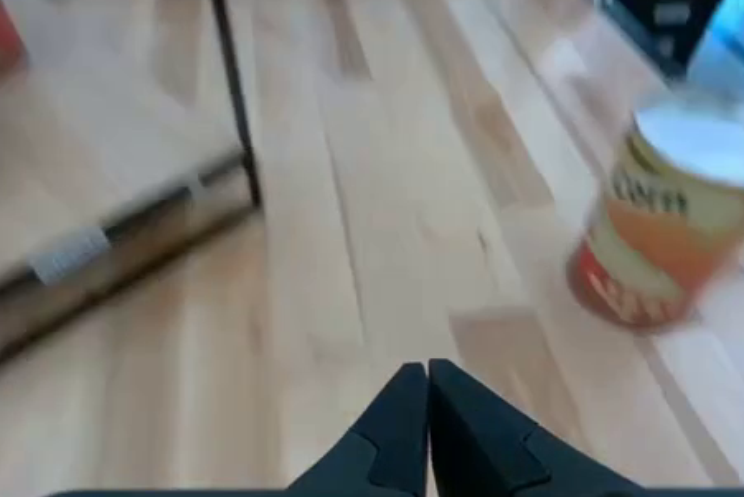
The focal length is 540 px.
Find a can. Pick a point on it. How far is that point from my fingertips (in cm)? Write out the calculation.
Where the fingertips would meet: pixel (424, 385), depth ≈ 11.0 cm
Can: pixel (711, 154), depth ≈ 21.0 cm
Forward = object depth − fingertip depth = 21.0 − 11.0 = 10.0 cm
Right of the fingertips ≈ 12.3 cm
Down from the fingertips ≈ -7.3 cm
Distance = √(forward² + right² + down²) = √(10.0² + 12.3² + (-7.3)²) = 17.5 cm
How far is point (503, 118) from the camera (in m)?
0.39
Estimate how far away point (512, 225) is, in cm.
31.9
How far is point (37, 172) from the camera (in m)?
0.26
